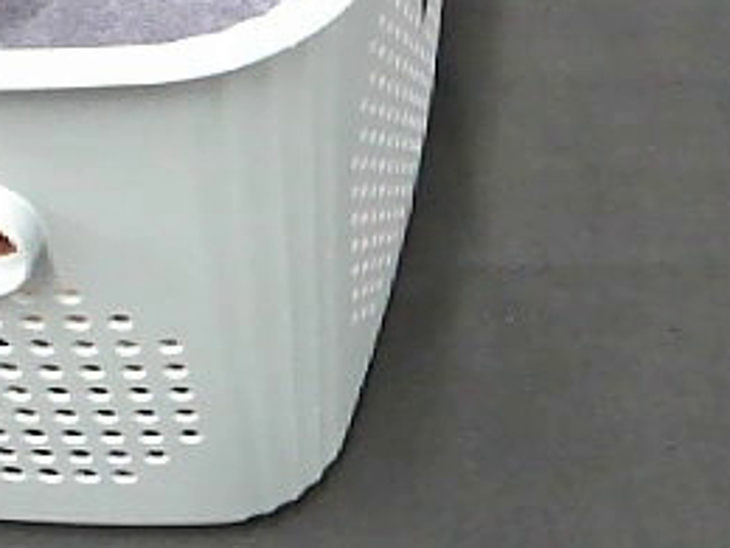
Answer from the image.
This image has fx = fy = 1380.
Relative to the camera, the spot at x=108, y=377 sits at a depth of 13.6 inches.
A string stretched from the spot at x=108, y=377 to the spot at x=169, y=496 would measure 2.4 inches.
Going straight from the spot at x=554, y=15 to the spot at x=430, y=290 covers 6.1 inches.
When the spot at x=270, y=35 and the spot at x=422, y=195 are compared by distance to the camera, the closer is the spot at x=270, y=35.
The direct distance between the spot at x=411, y=490 and the spot at x=422, y=195 works out to 4.8 inches.
Along the camera's viewing axis, the spot at x=169, y=496 is 15.5 inches out.
